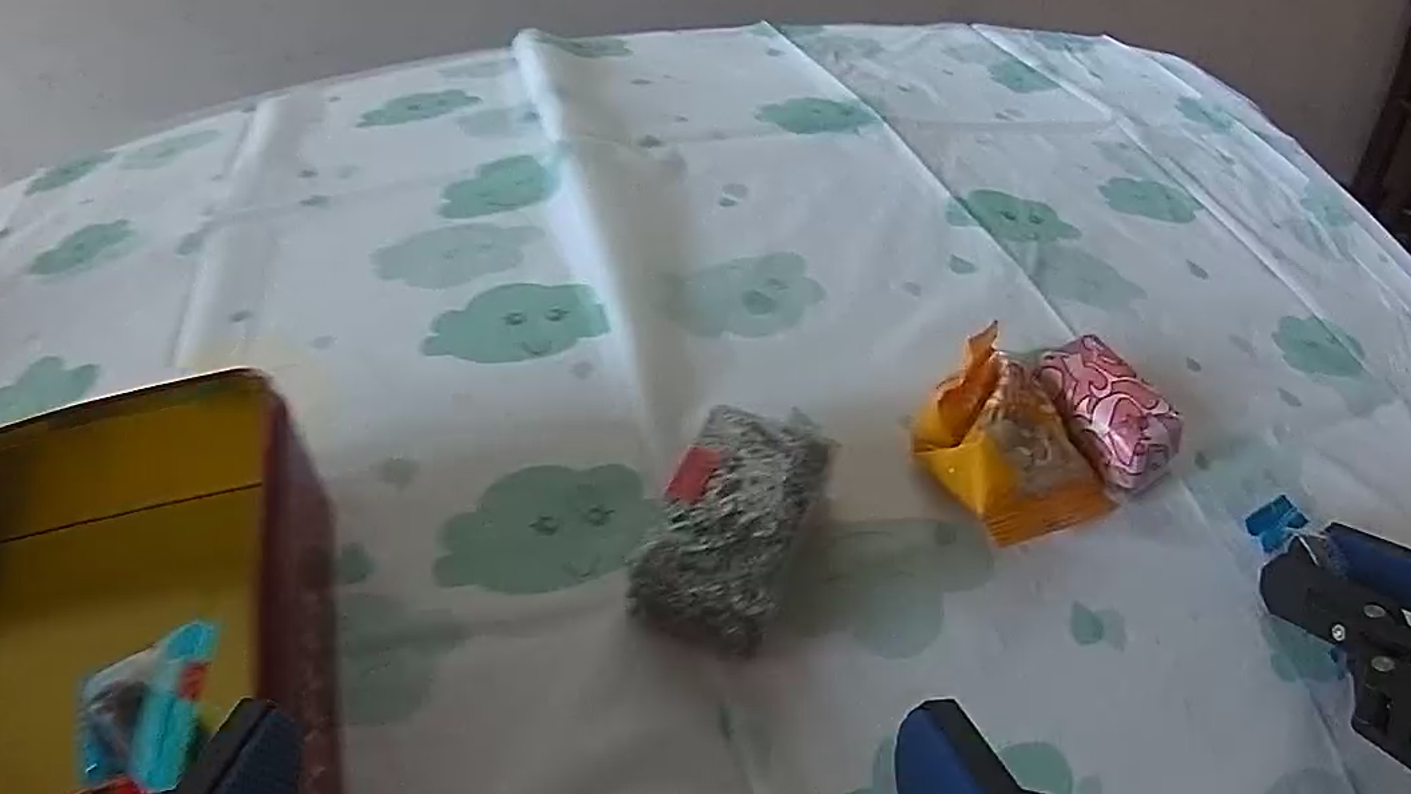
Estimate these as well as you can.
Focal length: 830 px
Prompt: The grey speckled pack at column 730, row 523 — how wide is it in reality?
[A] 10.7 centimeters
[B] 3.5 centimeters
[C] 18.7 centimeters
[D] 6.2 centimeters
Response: [B]

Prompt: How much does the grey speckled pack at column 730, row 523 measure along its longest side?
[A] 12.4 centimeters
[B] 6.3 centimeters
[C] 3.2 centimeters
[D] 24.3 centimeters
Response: [B]

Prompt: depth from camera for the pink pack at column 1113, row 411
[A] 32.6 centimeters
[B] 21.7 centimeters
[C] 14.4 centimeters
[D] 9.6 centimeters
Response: [B]

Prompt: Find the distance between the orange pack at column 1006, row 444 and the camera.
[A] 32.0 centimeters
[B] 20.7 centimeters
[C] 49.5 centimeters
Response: [B]

